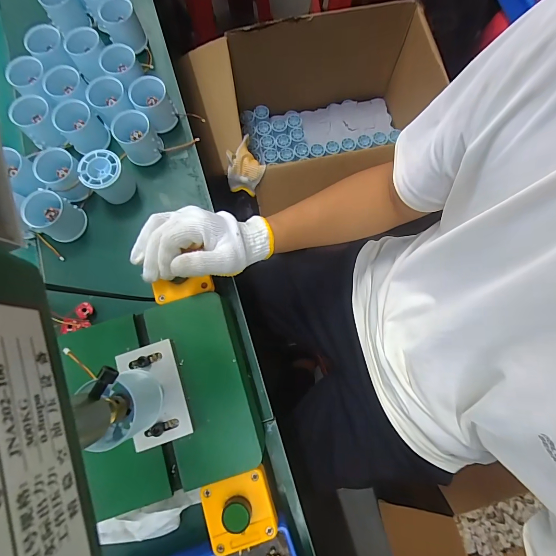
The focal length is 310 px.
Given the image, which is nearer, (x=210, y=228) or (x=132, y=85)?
(x=210, y=228)

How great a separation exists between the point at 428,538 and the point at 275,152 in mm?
1295

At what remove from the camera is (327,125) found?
3.972 ft

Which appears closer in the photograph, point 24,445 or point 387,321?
point 24,445

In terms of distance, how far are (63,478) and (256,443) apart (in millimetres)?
265

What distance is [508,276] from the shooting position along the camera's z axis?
9.94 inches

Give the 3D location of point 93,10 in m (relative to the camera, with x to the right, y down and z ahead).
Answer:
(-0.292, -0.423, 0.494)

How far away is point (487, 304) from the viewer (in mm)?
279

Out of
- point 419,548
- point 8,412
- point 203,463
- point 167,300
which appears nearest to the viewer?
point 8,412

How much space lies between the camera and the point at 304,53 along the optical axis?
1.05m

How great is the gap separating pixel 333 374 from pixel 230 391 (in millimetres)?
288

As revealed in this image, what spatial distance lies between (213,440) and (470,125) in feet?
1.24

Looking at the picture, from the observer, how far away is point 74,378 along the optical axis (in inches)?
12.99

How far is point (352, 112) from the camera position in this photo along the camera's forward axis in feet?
4.06

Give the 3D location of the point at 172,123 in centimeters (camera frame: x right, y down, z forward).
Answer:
(-16.0, -23.3, 47.2)

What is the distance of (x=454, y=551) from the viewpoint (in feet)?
2.80

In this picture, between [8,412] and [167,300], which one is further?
[167,300]

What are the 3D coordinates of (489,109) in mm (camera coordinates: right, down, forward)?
(162, -129, 239)

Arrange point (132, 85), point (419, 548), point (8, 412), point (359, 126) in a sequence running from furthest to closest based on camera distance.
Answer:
point (359, 126), point (419, 548), point (132, 85), point (8, 412)

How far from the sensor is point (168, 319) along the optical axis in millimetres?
346

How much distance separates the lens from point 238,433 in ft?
1.07

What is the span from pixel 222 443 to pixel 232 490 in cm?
4.9

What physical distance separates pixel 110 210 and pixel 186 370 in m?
0.27
